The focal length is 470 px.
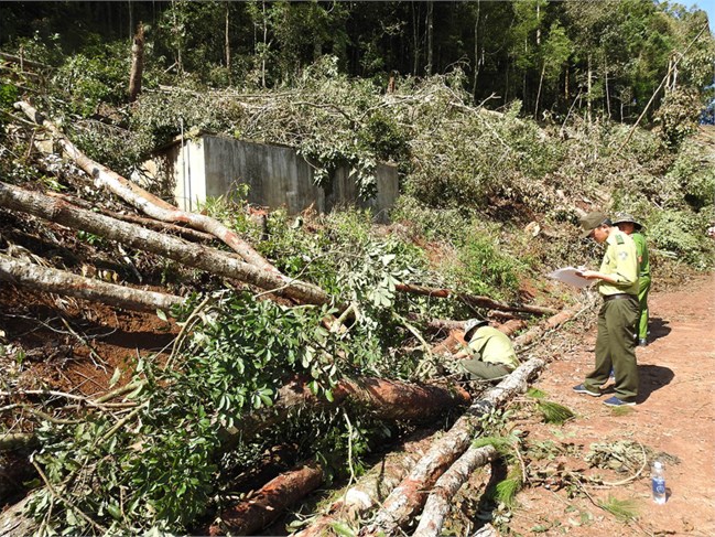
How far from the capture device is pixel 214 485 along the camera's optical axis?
2.98 m

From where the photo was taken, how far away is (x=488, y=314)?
719 cm

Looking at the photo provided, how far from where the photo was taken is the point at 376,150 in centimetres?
1075

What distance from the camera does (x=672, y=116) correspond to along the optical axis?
48.3 ft

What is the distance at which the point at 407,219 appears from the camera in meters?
9.97

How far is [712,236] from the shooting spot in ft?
41.4

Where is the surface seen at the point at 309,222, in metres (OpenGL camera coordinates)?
(-0.83, 0.79, -8.07)

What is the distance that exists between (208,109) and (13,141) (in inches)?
141

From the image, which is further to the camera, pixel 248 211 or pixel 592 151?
pixel 592 151

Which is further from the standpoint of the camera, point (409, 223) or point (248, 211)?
point (409, 223)

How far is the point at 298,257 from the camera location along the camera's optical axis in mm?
5628

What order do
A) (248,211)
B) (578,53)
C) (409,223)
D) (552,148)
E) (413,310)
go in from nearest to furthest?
(413,310) < (248,211) < (409,223) < (552,148) < (578,53)

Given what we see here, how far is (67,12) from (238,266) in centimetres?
1871

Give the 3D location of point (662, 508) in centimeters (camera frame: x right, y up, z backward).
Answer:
(194, -153, -299)

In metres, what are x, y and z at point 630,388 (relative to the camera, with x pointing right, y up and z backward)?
(2.52, -1.11, -4.34)

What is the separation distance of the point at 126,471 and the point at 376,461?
5.89 ft

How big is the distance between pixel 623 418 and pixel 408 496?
2.42m

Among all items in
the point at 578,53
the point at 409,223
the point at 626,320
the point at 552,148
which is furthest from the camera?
the point at 578,53

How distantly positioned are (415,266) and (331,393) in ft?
10.8

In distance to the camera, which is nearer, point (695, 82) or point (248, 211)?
point (248, 211)

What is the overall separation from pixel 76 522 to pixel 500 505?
99.7 inches

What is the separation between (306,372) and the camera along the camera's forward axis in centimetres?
336

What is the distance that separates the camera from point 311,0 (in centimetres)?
1592
